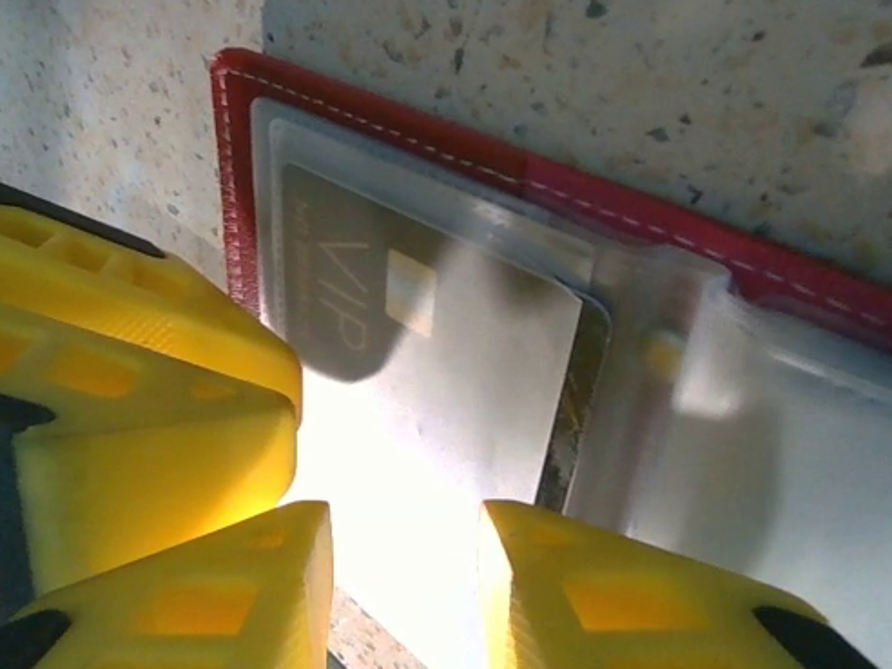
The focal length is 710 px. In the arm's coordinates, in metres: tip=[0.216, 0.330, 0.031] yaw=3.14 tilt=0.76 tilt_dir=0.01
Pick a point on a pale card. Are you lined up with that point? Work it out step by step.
Pale card: at (428, 356)
Going straight down, the gripper lands at: (483, 470)
Error right in the picture ≈ -0.010 m
Error up in the picture ≈ 0.016 m
Picture right, in the arm's axes = (cos(yaw), sin(yaw)) = (cos(3.14), sin(3.14)) = (-1.000, 0.002)
Picture up, in the arm's axes = (-sin(yaw), cos(yaw)) = (-0.002, -1.000)
Move = error right * picture right + error up * picture up = -0.010 * (-1.000, 0.002) + 0.016 * (-0.002, -1.000) = (0.010, -0.016) m
New position = tip + move = (0.216, 0.330) + (0.010, -0.016) = (0.226, 0.314) m
Distance to move = sqrt(0.010^2 + (-0.016)^2) = 0.019 m
Lined up (within 0.02 m)? 0.019 < 0.02, so yes
